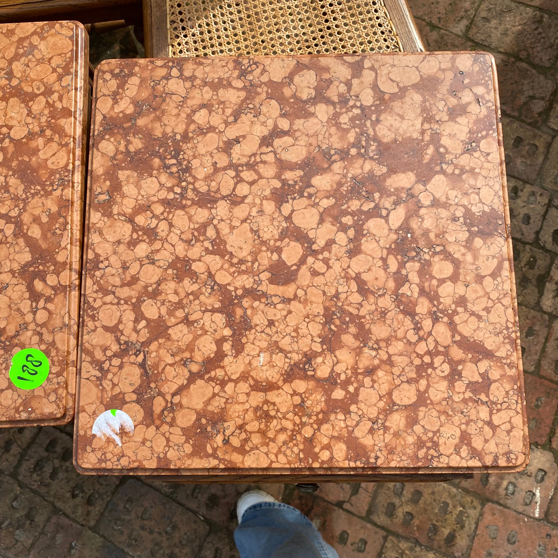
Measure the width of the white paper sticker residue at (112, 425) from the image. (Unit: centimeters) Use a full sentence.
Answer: For the white paper sticker residue at (112, 425), the width is 3.6 cm.
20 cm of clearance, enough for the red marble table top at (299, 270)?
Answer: No
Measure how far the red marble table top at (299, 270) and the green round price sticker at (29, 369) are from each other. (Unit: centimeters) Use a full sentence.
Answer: In the real scene, the red marble table top at (299, 270) and the green round price sticker at (29, 369) are separated by 26.0 cm, point to point.
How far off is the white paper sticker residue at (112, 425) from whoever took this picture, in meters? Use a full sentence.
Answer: Seen from the camera, the white paper sticker residue at (112, 425) lies at a depth of 0.567 m.
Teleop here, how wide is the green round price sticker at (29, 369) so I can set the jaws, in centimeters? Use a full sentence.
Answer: The physical width of the green round price sticker at (29, 369) comes out to 3.8 cm.
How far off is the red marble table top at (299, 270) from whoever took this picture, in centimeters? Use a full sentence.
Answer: Seen from the camera, the red marble table top at (299, 270) lies at a depth of 59.4 cm.
